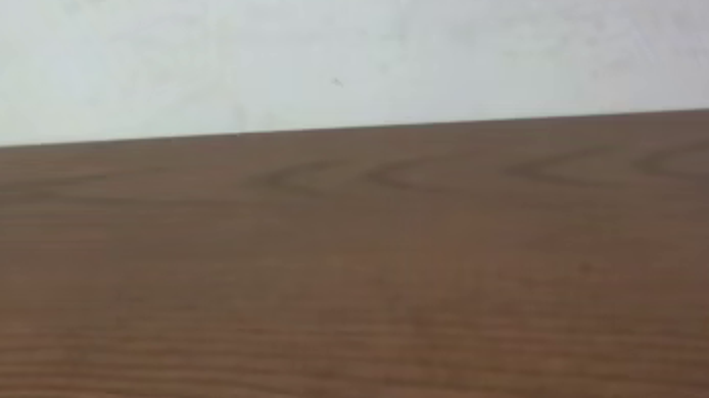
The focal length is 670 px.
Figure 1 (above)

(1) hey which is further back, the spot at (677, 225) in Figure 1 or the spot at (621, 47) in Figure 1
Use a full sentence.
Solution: Of the pair the spot at (677, 225) in Figure 1 and the spot at (621, 47) in Figure 1, the one farther out is the spot at (621, 47) in Figure 1.
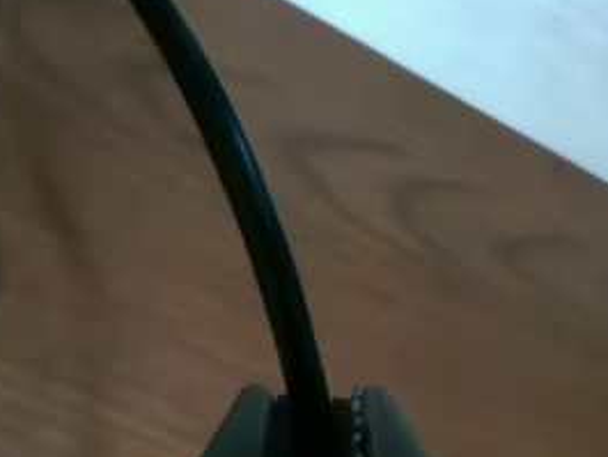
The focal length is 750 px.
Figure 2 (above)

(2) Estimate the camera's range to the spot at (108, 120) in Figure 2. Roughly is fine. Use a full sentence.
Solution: The spot at (108, 120) in Figure 2 is at a depth of 43 centimetres.
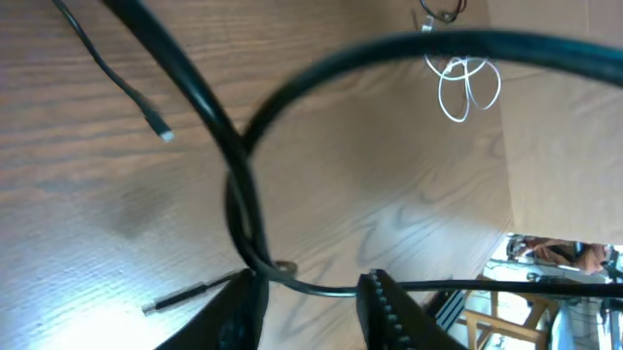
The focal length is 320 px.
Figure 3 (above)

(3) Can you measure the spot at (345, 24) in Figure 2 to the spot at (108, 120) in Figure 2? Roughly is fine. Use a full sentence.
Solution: The segment joining the spot at (345, 24) in Figure 2 and the spot at (108, 120) in Figure 2 has a length of 19 centimetres.
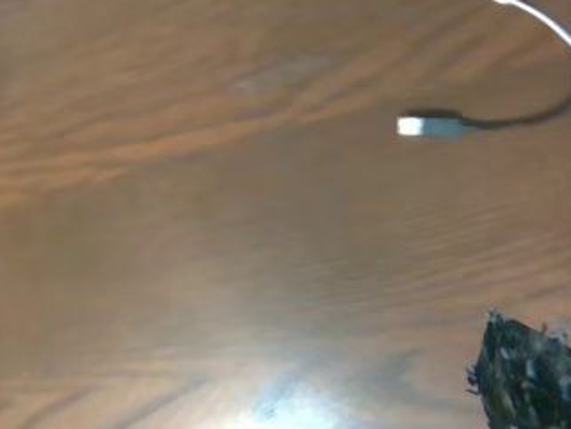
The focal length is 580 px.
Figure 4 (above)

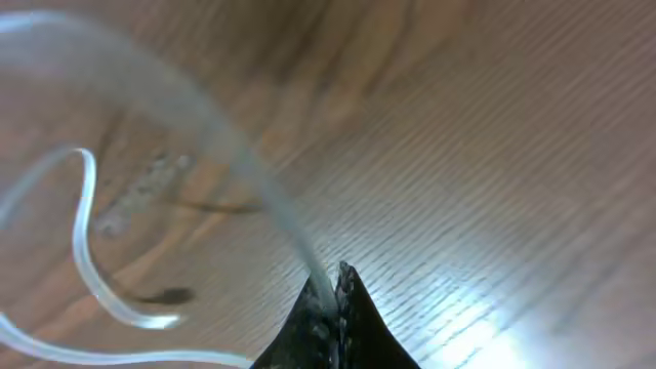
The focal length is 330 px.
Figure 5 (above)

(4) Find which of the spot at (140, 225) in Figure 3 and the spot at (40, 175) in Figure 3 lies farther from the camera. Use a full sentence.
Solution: Of the spot at (140, 225) in Figure 3 and the spot at (40, 175) in Figure 3, the more distant from the viewpoint is the spot at (140, 225) in Figure 3.
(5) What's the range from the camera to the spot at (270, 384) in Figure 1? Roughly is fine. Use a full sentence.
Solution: The distance between the lens and the spot at (270, 384) in Figure 1 is 33 centimetres.
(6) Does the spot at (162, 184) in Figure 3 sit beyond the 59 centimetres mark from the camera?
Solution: no
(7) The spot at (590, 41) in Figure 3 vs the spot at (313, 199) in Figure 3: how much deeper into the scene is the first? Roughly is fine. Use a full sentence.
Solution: The distance from the camera to the spot at (590, 41) in Figure 3 exceeds that to the spot at (313, 199) in Figure 3 by 23 centimetres.
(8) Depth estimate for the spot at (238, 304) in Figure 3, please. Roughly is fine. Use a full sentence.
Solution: From the lens, the spot at (238, 304) in Figure 3 is about 7 centimetres away.
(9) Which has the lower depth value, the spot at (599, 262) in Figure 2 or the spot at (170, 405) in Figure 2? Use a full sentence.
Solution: Comparing the spot at (599, 262) in Figure 2 with the spot at (170, 405) in Figure 2, the nearer to the camera is the spot at (170, 405) in Figure 2.
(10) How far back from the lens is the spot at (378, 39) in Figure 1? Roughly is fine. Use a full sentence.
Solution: Measured from the camera, the spot at (378, 39) in Figure 1 is 59 centimetres away.
